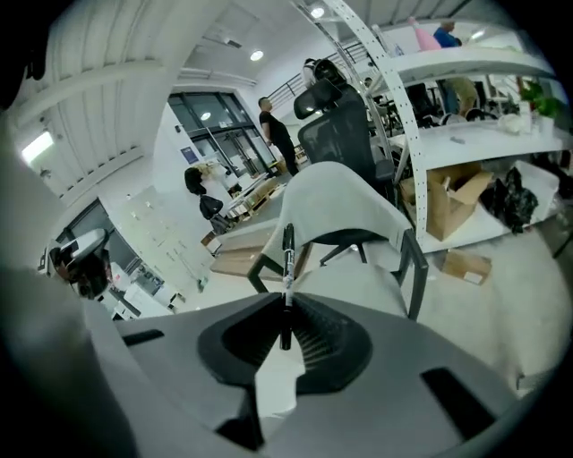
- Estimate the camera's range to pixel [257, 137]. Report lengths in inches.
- 198.0 inches
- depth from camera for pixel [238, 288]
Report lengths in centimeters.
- 147.9 centimeters
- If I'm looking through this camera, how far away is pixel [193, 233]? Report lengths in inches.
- 98.1 inches
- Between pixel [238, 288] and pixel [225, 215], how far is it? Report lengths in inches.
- 70.6 inches
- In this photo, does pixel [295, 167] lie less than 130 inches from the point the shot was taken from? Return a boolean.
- true
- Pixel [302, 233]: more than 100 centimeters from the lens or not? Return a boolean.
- false
